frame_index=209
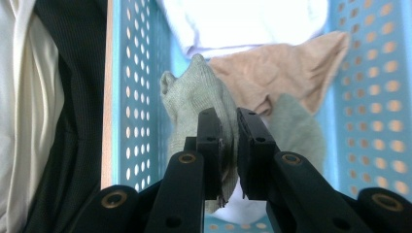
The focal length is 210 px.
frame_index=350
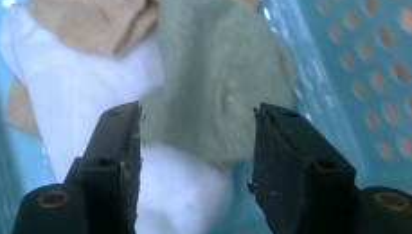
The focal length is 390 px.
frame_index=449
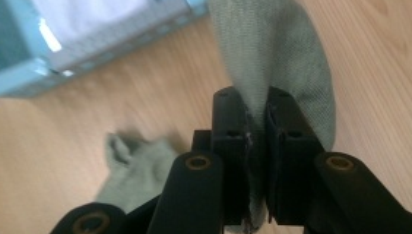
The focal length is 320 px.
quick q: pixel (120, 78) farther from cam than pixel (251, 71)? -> yes
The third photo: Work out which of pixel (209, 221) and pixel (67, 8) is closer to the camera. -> Pixel (209, 221) is in front.
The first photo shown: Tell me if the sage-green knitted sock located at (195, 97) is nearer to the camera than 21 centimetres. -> yes
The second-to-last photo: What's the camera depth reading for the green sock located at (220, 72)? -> Maybe 17.7 centimetres.
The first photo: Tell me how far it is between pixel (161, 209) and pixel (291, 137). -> ~16.4 centimetres
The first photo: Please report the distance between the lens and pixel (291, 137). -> 18.9 centimetres from the camera.
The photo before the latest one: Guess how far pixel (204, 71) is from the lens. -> Looks like 17.3 centimetres.
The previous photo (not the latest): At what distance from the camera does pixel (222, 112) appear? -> About 17.3 centimetres from the camera.
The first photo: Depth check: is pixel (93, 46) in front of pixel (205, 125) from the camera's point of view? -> no
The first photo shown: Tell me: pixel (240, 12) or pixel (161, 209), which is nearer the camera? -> Looks like pixel (161, 209).
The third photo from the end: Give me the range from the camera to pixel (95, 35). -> 25.0 centimetres, roughly.
